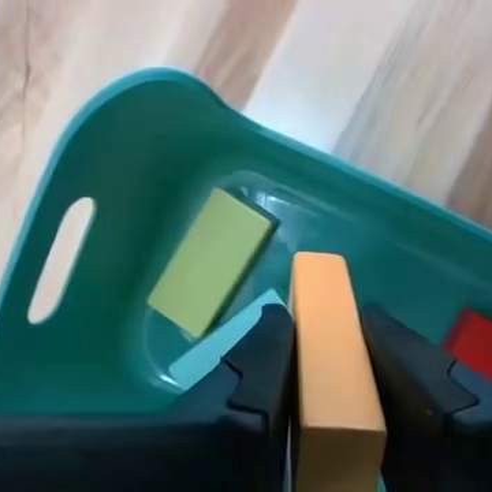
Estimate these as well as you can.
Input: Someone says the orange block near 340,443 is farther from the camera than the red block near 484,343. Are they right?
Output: no
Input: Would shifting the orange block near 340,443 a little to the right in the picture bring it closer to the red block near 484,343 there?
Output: yes
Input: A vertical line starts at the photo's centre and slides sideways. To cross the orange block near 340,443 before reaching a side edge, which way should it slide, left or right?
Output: right
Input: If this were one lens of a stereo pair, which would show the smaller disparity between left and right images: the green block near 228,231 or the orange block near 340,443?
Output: the green block
